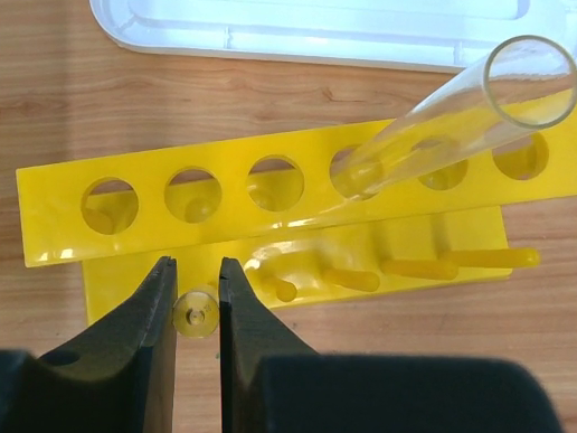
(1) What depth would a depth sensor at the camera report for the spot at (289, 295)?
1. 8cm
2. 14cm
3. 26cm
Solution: 3
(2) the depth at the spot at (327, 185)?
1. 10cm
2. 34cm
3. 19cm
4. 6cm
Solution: 3
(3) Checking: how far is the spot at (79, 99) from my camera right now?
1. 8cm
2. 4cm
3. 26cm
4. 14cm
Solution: 3
